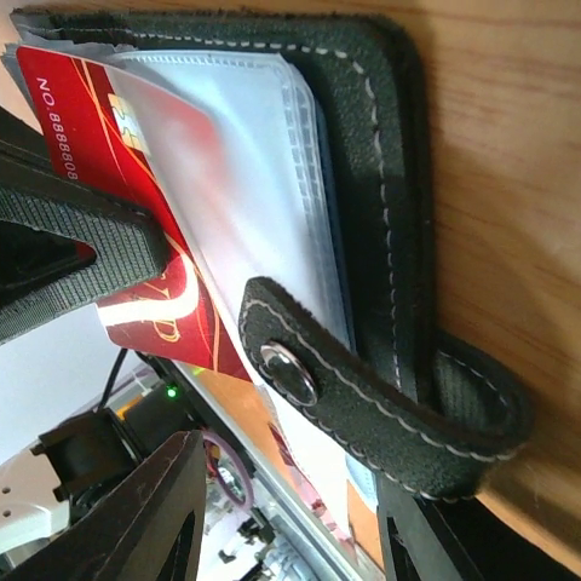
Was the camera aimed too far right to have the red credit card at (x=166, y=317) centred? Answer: Yes.
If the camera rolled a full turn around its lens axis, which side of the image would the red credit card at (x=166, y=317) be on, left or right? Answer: Left.
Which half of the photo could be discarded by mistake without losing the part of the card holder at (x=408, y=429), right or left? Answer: Left.
